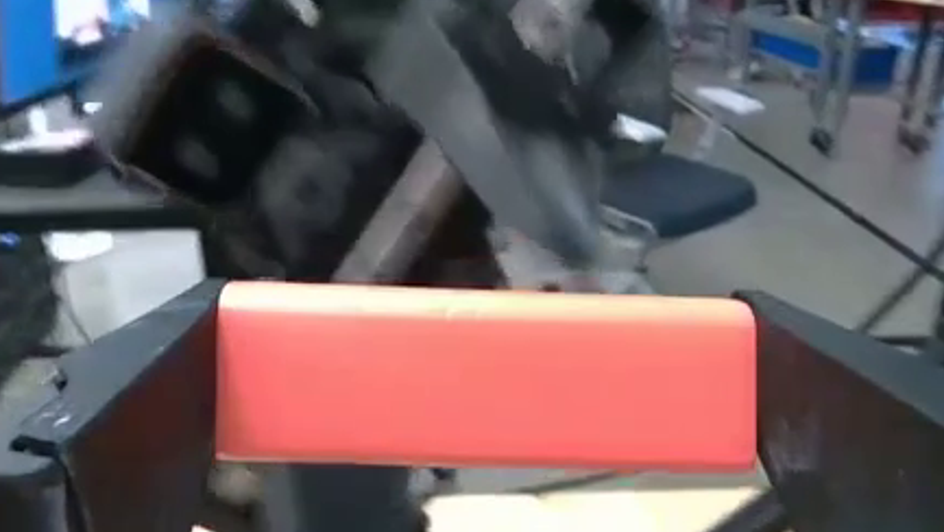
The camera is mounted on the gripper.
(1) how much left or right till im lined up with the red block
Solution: left by 3 mm
